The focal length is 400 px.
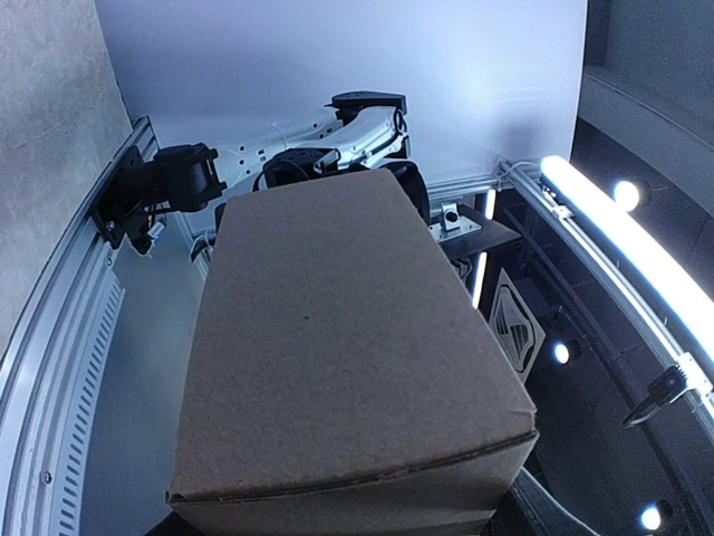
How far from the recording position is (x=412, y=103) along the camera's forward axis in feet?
2.334

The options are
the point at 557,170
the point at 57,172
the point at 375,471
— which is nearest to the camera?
the point at 375,471

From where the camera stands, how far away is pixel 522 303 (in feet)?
11.179

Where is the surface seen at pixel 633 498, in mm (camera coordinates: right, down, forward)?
(2270, 1895, 2307)

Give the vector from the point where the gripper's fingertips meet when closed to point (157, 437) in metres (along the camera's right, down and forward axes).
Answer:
(-0.266, 0.172, 0.349)

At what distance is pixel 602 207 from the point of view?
610 mm

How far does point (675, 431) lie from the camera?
201.1 cm

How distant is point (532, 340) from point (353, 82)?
341.0 centimetres

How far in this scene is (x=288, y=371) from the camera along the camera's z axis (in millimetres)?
71

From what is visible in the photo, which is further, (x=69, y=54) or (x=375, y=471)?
(x=69, y=54)

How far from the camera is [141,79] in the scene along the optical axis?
56.6 centimetres

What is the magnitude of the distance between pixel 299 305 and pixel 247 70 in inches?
25.89

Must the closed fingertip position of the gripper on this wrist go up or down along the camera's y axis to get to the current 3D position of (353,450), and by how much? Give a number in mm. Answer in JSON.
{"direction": "up", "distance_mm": 23}

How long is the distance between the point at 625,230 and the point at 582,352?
3.130m

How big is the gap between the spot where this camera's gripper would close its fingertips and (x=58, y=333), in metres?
0.353

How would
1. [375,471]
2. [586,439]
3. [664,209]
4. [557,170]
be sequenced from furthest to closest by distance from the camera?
[586,439] > [664,209] > [557,170] > [375,471]

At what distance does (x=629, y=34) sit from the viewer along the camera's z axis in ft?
7.179

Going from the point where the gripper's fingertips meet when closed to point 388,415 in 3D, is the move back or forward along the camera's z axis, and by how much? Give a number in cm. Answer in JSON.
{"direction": "back", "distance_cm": 3.3}

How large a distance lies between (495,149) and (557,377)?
3549 mm

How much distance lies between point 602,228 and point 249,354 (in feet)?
2.254

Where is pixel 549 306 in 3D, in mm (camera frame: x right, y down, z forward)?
(1858, 365, 3521)

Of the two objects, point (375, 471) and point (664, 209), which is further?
point (664, 209)

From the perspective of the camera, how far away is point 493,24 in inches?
24.59

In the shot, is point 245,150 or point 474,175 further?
point 474,175

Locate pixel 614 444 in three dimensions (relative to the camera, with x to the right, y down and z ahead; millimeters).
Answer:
(2206, 1516, 2667)

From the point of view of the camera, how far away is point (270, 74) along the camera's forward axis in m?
0.624

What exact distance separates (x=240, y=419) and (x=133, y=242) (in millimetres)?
534
